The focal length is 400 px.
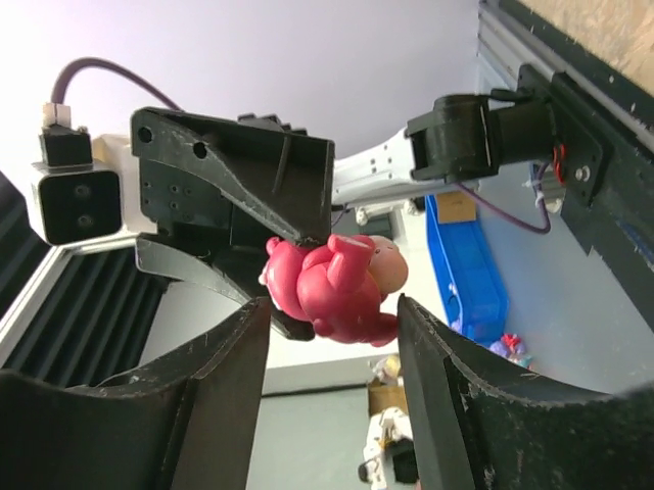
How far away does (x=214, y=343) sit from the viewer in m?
0.093

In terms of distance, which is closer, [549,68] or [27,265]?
[549,68]

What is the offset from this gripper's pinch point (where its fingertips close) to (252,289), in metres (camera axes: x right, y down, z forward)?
(-0.038, 0.001, 0.044)

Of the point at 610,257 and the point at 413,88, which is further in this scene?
the point at 413,88

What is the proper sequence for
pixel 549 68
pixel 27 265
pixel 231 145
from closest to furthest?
1. pixel 231 145
2. pixel 549 68
3. pixel 27 265

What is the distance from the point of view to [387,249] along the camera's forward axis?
0.497 ft

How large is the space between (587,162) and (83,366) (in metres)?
2.997

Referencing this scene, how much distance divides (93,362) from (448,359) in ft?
10.018

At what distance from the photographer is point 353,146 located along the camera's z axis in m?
0.763

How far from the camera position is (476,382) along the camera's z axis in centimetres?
6.6

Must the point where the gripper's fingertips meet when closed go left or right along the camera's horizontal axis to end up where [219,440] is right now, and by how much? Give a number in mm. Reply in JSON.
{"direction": "left", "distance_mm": 23}

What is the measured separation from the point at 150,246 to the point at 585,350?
45.5cm

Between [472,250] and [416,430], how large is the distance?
70.3 cm

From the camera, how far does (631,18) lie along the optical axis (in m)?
0.296

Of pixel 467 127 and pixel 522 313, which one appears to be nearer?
pixel 467 127

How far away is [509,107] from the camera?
419 mm

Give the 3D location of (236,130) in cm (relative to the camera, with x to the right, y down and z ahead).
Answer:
(-5.0, -6.2, 20.4)

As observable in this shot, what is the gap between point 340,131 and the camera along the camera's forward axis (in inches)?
29.28

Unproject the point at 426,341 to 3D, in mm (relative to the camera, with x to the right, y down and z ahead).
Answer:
(22, 22, 98)

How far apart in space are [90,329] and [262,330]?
116.04 inches

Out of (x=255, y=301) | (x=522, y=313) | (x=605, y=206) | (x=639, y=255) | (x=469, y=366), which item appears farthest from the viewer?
(x=522, y=313)

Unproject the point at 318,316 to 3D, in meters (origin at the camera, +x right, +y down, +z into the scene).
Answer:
(-0.006, 0.023, 0.139)

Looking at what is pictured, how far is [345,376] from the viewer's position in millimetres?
2760

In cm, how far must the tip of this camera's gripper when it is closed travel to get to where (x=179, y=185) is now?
12.6

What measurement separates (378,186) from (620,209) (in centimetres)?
25.7

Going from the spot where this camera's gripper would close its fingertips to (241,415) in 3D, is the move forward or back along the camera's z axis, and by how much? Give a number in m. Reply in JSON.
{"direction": "back", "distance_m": 0.045}

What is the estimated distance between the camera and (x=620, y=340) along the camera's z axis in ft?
1.217
